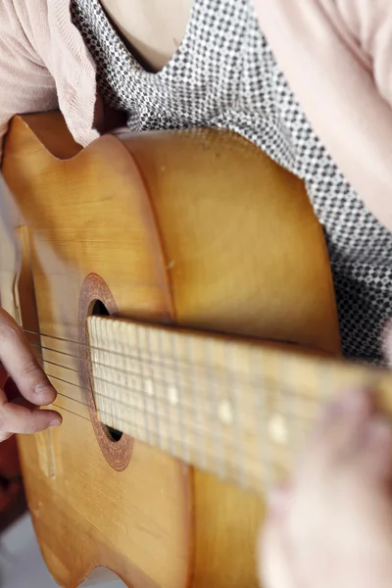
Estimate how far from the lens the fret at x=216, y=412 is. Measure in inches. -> 15.1 inches.
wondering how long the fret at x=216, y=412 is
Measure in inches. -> 2.3 inches.
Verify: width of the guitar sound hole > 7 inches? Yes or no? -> No.
